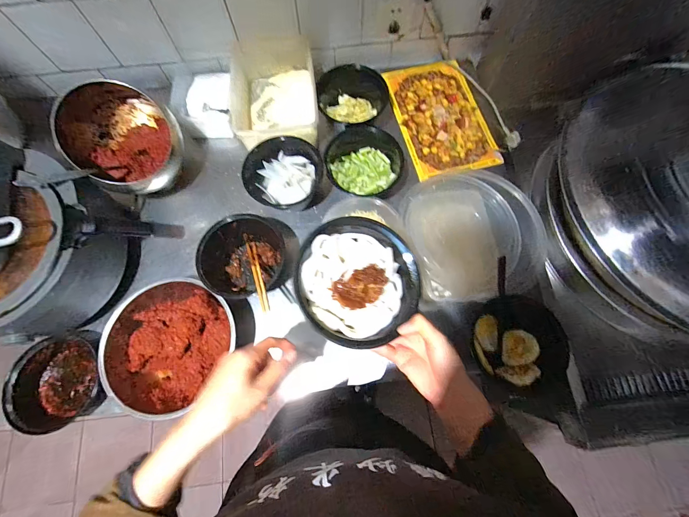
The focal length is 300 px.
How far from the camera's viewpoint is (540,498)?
33.4 cm

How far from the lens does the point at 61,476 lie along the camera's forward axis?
4.136ft

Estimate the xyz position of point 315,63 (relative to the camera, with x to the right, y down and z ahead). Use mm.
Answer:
(-79, -531, 805)

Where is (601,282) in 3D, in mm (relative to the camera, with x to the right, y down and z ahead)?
(560, 51, 644)

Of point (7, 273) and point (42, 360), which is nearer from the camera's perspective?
point (7, 273)

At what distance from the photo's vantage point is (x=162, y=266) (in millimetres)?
674

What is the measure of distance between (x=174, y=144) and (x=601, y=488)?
2009 mm

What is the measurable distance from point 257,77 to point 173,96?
22.3 cm

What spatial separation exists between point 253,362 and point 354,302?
0.460ft

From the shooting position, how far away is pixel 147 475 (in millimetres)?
287

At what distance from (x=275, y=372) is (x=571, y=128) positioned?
2.410 feet

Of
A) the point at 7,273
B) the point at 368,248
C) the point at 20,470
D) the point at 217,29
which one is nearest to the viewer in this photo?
the point at 368,248

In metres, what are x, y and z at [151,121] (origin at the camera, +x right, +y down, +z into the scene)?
(-0.456, -0.323, 0.700)

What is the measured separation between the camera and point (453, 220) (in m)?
0.622

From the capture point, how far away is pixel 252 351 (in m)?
0.350

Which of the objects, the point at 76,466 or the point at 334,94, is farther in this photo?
the point at 76,466

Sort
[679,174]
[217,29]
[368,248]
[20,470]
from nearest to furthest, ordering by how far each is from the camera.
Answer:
1. [368,248]
2. [679,174]
3. [217,29]
4. [20,470]

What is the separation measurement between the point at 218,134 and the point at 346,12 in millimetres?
426

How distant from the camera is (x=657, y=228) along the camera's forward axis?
525 millimetres

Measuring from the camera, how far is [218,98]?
0.790m

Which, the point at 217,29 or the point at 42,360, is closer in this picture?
the point at 42,360

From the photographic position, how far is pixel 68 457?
1.272m

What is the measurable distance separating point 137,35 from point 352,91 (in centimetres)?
52.2
